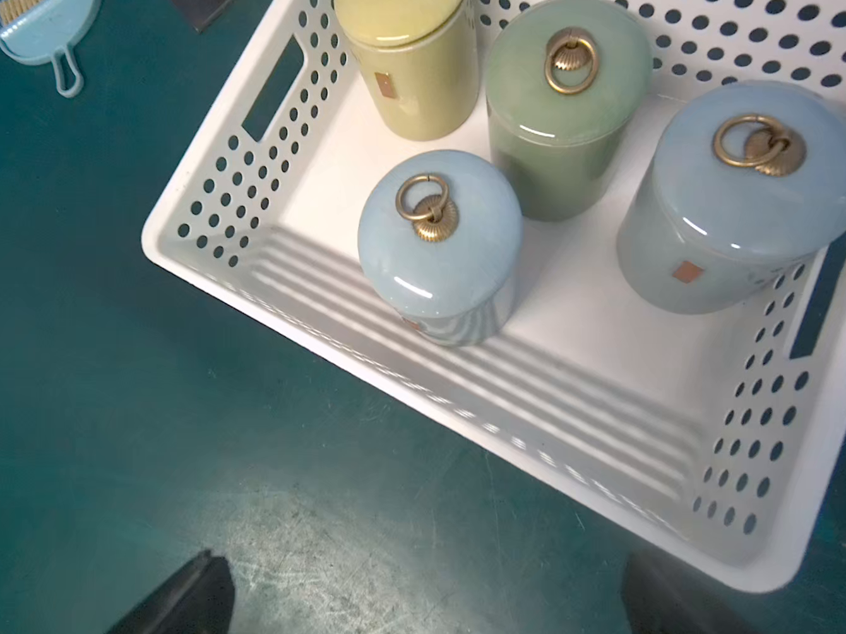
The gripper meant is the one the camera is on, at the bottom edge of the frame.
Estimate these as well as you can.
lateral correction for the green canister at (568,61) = right
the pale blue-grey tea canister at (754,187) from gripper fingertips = 19.5 cm
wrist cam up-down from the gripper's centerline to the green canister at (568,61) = up 11.0 cm
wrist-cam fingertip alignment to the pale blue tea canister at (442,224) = right 0.5 cm and up 4.7 cm
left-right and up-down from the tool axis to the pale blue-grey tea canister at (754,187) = right 13.5 cm and up 6.3 cm
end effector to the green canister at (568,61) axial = 17.5 cm
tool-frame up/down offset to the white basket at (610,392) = down 5.1 cm
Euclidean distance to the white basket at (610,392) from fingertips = 19.8 cm
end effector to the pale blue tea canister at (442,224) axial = 13.6 cm
